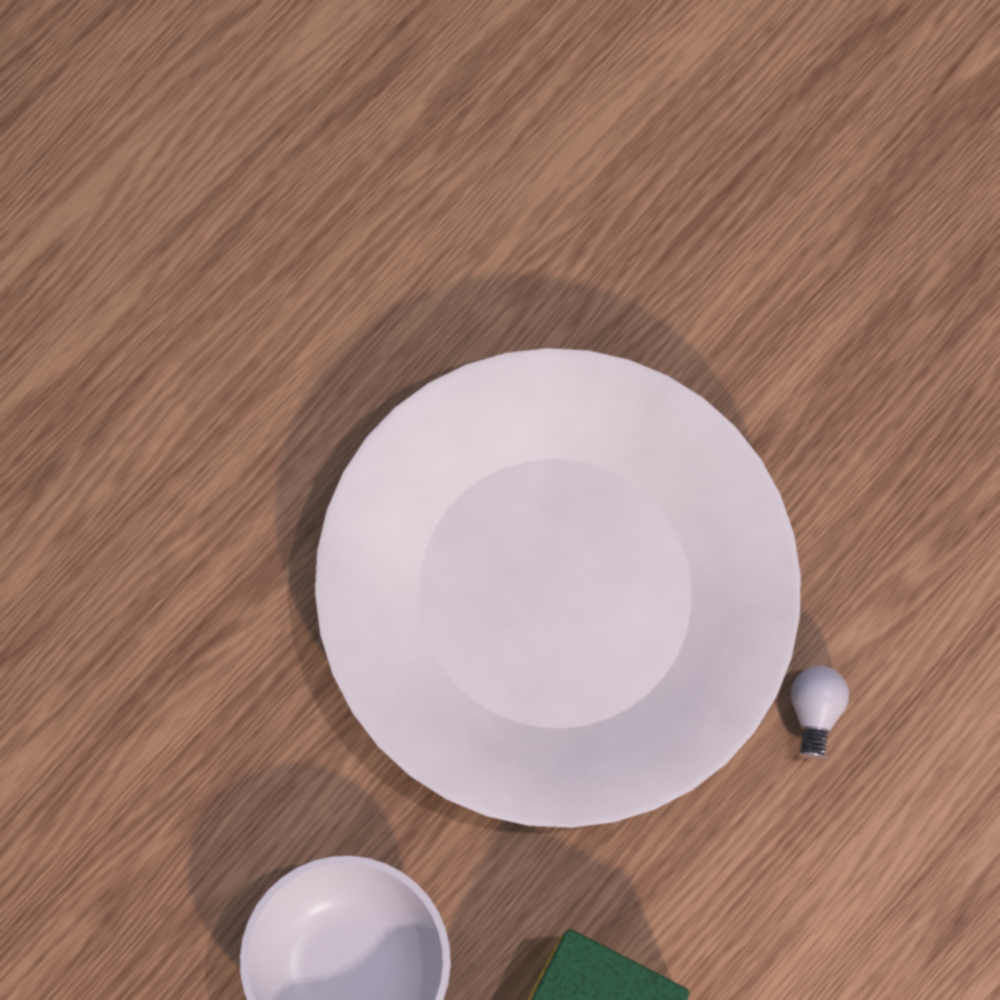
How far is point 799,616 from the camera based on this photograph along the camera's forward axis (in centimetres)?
132.9

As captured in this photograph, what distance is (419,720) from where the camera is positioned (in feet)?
4.33

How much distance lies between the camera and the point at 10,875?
1308 millimetres

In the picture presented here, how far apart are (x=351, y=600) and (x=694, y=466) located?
157mm

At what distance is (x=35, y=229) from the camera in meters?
1.37

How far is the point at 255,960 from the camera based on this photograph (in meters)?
1.29

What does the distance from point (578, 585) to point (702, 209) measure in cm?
17.7

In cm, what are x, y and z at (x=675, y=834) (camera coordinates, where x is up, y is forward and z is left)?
(-14.0, 132.9, -7.3)

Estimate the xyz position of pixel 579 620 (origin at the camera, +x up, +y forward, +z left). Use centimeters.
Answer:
(-5.1, 134.2, -3.4)

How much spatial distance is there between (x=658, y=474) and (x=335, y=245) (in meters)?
0.17

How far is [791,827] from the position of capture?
4.373 ft

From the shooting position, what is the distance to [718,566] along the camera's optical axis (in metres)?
1.35

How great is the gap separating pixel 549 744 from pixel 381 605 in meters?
0.09

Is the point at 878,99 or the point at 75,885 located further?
the point at 878,99

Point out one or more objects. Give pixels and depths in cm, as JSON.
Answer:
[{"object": "plate", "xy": [558, 587], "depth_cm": 134.4}]

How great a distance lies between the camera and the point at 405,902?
1.30 metres
